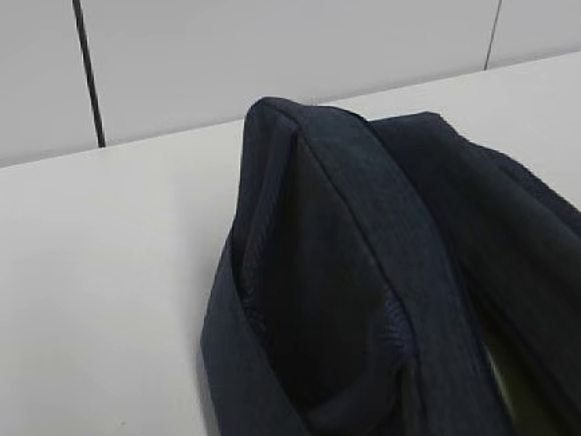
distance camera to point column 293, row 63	58 centimeters
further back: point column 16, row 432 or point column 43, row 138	Point column 43, row 138
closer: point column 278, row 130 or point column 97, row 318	Point column 278, row 130
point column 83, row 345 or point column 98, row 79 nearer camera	Point column 83, row 345
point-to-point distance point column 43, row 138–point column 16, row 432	24 centimeters
